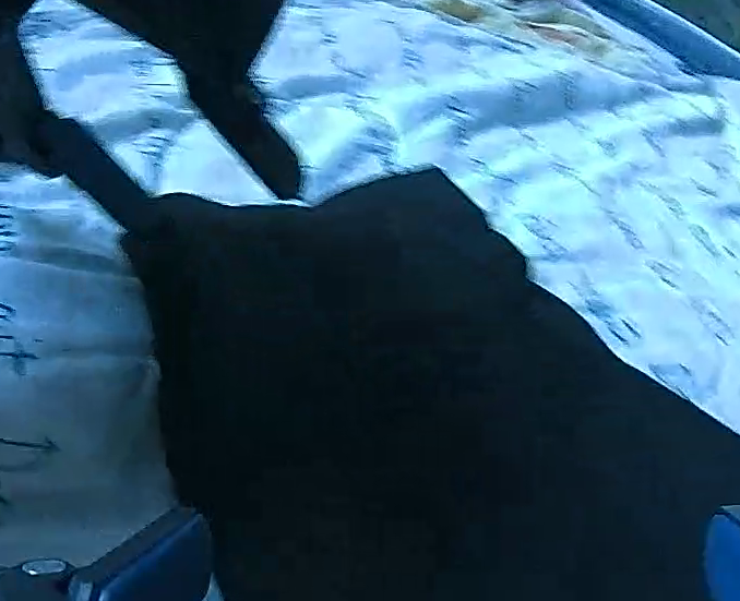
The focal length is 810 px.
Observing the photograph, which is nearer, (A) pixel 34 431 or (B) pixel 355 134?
(A) pixel 34 431

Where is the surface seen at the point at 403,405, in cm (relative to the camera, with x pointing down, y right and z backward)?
(3.4, 1.1, -26.3)

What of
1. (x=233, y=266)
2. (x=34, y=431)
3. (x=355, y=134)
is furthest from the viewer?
(x=355, y=134)

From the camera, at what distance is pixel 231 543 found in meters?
0.200

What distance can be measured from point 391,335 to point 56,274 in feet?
0.409

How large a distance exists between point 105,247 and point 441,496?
0.162m

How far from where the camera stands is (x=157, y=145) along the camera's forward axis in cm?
39.0

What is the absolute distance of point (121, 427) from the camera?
23.3 cm

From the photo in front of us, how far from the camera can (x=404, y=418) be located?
0.258 m

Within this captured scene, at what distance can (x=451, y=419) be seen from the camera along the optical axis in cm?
26.4

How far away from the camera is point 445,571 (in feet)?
0.698

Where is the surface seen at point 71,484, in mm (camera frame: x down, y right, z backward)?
(50, -83, -209)

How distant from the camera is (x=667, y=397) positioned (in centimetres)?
31.1

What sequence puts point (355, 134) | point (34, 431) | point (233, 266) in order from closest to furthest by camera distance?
point (34, 431), point (233, 266), point (355, 134)

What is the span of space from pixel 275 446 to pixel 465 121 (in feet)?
1.174

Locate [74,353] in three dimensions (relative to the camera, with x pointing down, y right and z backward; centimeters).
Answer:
(1.7, -9.6, -25.1)

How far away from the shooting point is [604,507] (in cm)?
25.1

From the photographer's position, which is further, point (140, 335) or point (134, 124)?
point (134, 124)

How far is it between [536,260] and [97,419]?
0.248m

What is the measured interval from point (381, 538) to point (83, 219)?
182 millimetres

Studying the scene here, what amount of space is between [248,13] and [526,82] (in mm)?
444

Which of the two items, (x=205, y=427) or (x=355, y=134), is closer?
(x=205, y=427)

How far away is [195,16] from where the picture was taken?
213 mm
